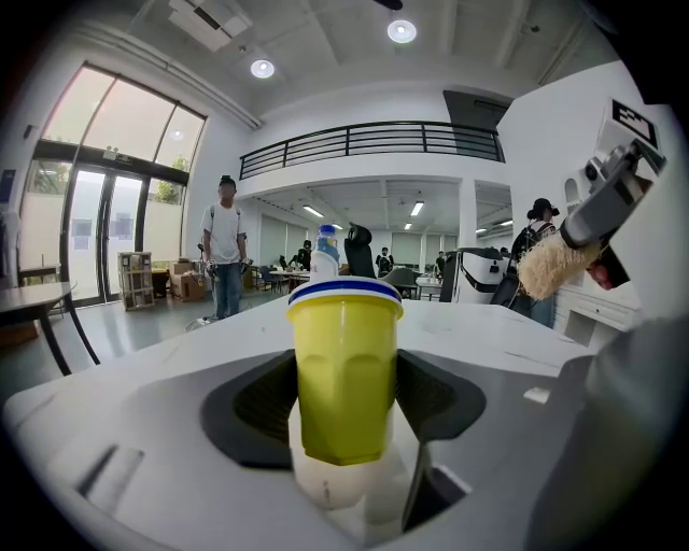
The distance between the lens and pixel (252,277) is 4.2 meters.
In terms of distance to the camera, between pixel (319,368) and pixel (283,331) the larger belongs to pixel (283,331).
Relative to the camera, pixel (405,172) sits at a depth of 2.4 meters.
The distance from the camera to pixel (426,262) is 4.7 meters.
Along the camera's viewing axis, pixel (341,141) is 2.8 meters out.
